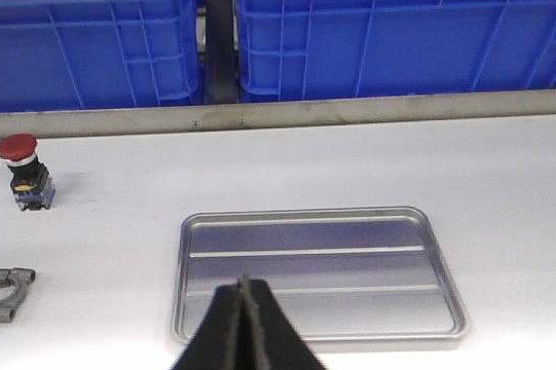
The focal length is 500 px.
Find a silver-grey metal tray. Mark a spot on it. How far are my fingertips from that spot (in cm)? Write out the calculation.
Where the fingertips would meet: at (246, 321), depth: about 11.7 cm
Silver-grey metal tray: at (354, 275), depth: about 44.4 cm
Ahead = object depth - fingertip depth = 44.4 - 11.7 = 32.7 cm
Right of the fingertips: about 10.3 cm
Down from the fingertips: about 5.0 cm
Straight-line distance = sqrt(ahead^2 + right^2 + down^2) = sqrt(32.7^2 + 10.3^2 + 5.0^2) = 34.6 cm
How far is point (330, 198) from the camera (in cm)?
52.5
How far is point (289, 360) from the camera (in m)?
0.081
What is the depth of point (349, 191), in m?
0.531
